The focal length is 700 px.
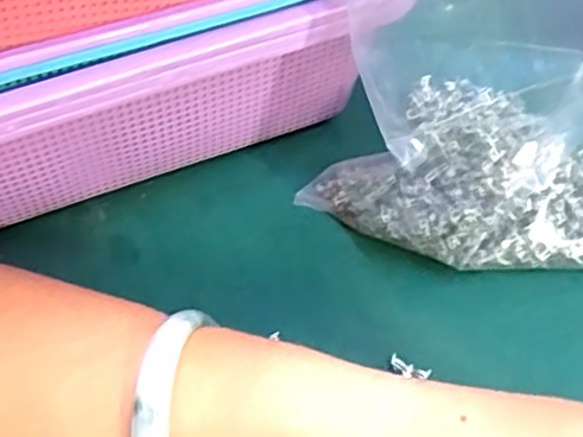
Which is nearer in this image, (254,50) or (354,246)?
(254,50)

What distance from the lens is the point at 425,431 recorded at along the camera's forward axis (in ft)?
0.567

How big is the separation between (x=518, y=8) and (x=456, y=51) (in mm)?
36

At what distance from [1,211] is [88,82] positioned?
0.278 feet

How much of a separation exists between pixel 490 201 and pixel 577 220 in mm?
45

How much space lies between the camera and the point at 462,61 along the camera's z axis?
0.331 meters

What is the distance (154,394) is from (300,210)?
161 millimetres

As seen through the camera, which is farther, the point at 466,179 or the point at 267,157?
the point at 267,157

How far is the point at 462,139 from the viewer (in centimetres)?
30.2

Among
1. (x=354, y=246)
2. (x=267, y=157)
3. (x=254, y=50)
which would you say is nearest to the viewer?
(x=254, y=50)

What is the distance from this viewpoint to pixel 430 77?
32.0 centimetres

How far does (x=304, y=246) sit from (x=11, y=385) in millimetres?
155

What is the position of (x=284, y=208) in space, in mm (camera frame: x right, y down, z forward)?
(-4, -5, 337)

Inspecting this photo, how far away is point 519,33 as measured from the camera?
0.337 m

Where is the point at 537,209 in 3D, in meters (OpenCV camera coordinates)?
(0.101, -0.005, 0.306)

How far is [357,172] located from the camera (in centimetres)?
32.8

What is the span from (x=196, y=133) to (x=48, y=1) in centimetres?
9.1

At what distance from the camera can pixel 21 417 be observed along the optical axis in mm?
194

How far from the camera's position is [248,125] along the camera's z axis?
34.4 centimetres

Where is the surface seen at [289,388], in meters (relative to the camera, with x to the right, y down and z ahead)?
(-0.001, 0.044, 0.189)

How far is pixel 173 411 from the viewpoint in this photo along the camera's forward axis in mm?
190

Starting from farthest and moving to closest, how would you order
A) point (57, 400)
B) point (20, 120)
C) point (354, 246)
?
point (354, 246)
point (20, 120)
point (57, 400)
